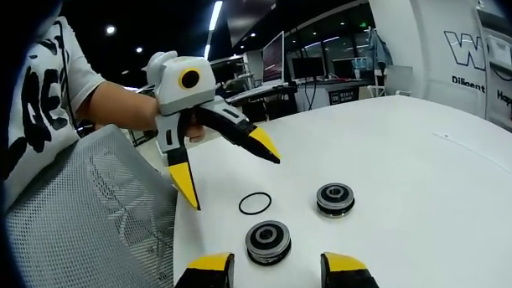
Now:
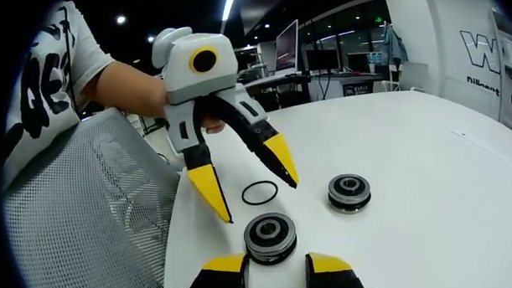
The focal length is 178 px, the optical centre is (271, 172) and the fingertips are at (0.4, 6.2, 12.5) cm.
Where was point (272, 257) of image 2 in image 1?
[271, 259]
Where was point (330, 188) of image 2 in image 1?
[318, 197]
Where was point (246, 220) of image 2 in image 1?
[246, 227]
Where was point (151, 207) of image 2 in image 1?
[148, 218]
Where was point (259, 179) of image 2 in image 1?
[253, 191]
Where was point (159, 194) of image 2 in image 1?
[154, 206]
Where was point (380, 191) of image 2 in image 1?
[366, 196]
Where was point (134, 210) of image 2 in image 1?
[132, 222]
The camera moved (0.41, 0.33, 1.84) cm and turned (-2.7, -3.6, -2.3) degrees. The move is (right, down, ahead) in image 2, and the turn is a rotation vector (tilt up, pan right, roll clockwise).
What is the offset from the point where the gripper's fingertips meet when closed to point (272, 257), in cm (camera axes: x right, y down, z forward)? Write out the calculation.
Same point in image 1: (271, 259)
Lens distortion: small
With the camera's turn undone = (271, 259) rotated by (2.7, 3.6, 2.3) degrees = (279, 249)
Shift in y = 249 - 257 = -8 px, too small to triangulate
Depth by eye ≈ 12.1 cm
Right of the camera ≈ 0.1 cm
Down from the camera ≈ 6.3 cm
From the fingertips = (right, down, depth) - fingertips = (0.1, 6.3, 12.1) - (0.4, 6.2, 12.5) = (-0.3, 0.1, -0.4) cm
Would the fingertips close on that exact spot? yes
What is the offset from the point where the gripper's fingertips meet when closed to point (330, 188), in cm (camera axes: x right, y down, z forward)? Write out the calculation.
Same point in image 1: (318, 197)
Lens distortion: small
With the camera's turn undone = (318, 197) rotated by (2.7, 3.6, 2.3) degrees = (329, 191)
Shift in y = 191 - 188 = 3 px, too small to triangulate
Depth by eye ≈ 16.2 cm
Right of the camera ≈ 5.6 cm
Down from the camera ≈ 1.6 cm
From the fingertips = (right, down, depth) - fingertips = (5.6, 1.6, 16.2) - (0.4, 6.2, 12.5) = (5.2, -4.6, 3.7) cm
Would the fingertips close on that exact spot? no
